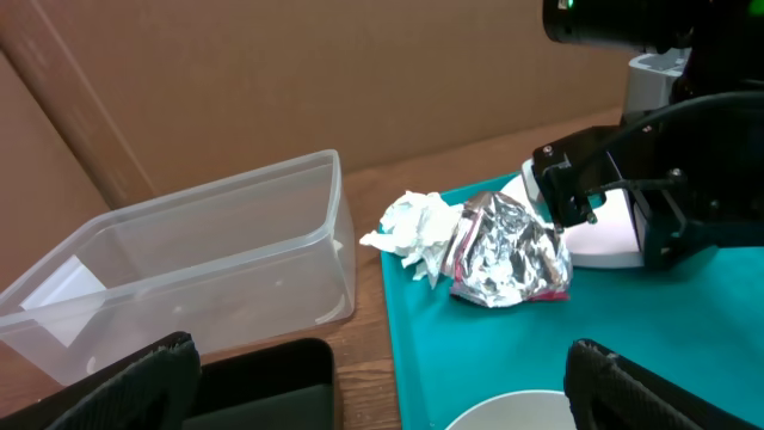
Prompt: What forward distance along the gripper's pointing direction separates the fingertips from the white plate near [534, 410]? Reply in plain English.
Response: The white plate near [534, 410] is 55 millimeters ahead.

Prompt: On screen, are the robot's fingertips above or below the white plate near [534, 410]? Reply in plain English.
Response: The robot's fingertips appear above the white plate near [534, 410] in the photo.

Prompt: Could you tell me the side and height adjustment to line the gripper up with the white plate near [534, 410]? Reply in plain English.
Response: About 73 millimeters right and 93 millimeters down.

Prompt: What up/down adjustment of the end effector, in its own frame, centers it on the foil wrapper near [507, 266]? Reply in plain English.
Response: It's 96 millimeters down in the gripper's frame.

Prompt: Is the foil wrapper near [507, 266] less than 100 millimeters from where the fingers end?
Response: No

